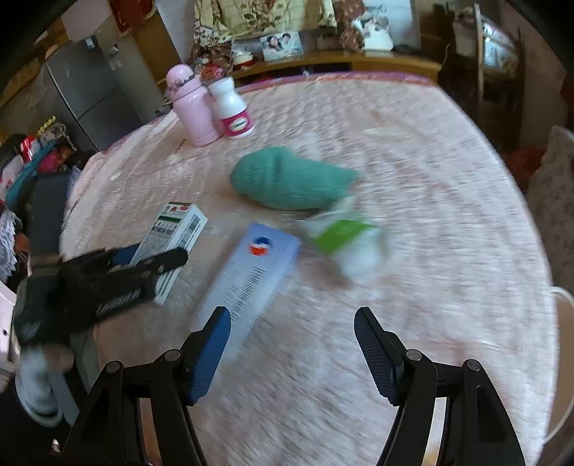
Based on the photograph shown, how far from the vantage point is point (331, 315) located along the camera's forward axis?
0.15m

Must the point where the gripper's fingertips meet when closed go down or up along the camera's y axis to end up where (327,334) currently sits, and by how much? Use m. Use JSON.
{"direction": "down", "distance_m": 0.020}

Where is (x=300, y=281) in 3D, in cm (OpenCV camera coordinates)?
(0.9, 2.1, 17.3)

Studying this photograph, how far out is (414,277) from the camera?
152mm

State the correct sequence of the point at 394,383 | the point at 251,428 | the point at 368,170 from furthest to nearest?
1. the point at 368,170
2. the point at 251,428
3. the point at 394,383

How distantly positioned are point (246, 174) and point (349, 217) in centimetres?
10.2

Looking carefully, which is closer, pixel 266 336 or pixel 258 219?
pixel 266 336

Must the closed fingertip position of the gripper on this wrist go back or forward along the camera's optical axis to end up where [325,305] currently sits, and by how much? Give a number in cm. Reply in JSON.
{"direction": "forward", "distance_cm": 3.0}

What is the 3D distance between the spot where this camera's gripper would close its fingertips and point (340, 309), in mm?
44

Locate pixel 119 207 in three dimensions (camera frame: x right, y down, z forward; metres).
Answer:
(-0.328, -0.093, 0.330)

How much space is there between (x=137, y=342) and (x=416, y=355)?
0.24 metres

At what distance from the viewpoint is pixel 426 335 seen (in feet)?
0.42

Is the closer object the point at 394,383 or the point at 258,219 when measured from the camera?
the point at 394,383

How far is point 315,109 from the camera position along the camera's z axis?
334 mm

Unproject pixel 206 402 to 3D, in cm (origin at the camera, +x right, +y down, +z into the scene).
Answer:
(-6.5, 11.5, 13.6)

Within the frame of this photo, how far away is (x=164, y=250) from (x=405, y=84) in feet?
1.97

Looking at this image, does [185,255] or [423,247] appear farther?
[185,255]

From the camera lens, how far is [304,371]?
0.14 meters

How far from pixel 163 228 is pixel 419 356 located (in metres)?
0.22

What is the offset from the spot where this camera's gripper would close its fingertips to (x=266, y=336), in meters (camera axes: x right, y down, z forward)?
(-0.018, 0.024, 0.027)

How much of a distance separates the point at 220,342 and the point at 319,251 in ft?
0.37

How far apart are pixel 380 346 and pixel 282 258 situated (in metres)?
0.10

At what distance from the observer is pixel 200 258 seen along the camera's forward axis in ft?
0.69

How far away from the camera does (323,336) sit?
147mm

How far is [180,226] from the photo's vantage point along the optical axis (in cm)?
18.8

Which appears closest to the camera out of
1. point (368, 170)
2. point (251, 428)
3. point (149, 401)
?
point (251, 428)

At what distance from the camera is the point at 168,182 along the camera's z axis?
0.31m
